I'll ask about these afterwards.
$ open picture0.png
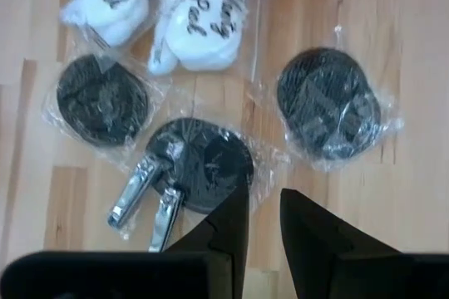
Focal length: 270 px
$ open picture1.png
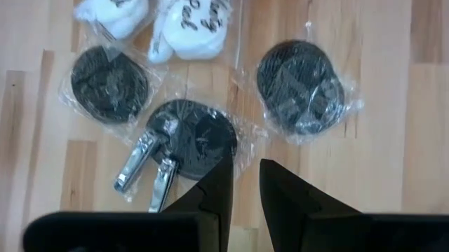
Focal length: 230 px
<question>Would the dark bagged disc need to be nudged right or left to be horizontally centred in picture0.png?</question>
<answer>left</answer>
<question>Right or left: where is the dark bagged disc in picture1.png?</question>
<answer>right</answer>
